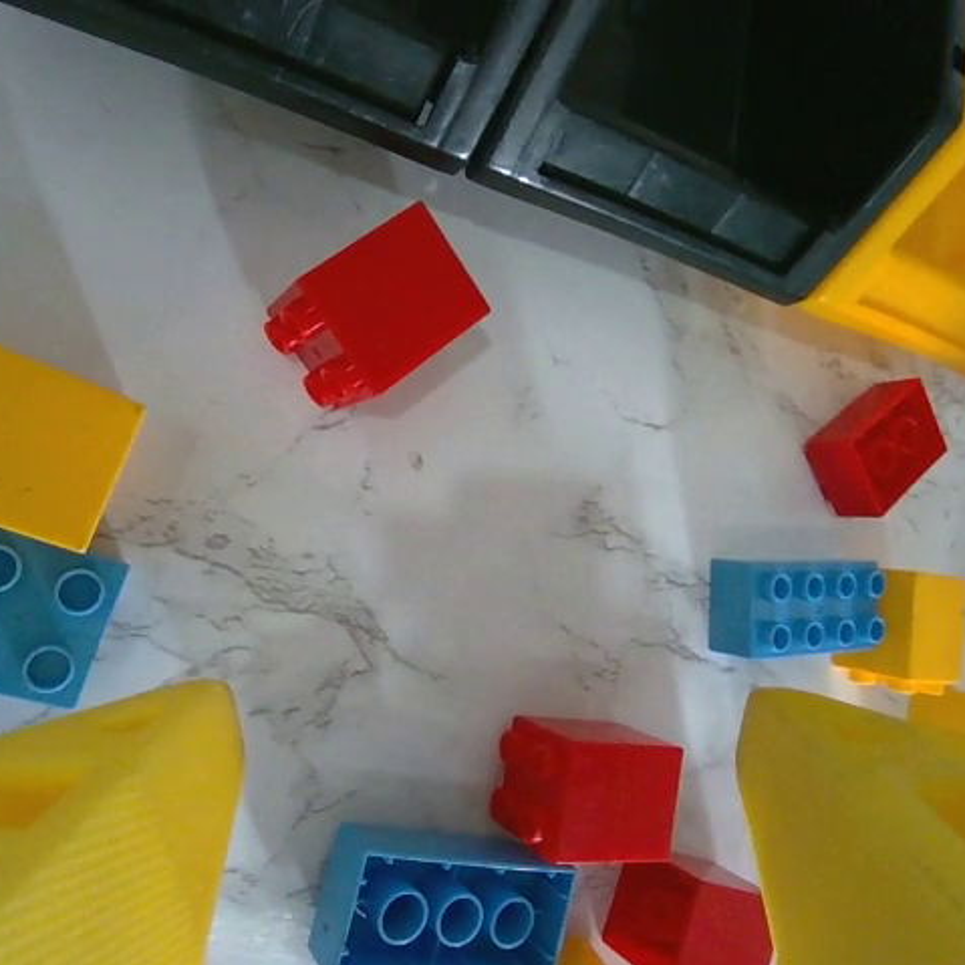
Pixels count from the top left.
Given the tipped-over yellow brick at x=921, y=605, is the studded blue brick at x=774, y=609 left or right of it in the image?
left
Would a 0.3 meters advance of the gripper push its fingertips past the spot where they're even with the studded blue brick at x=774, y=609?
yes
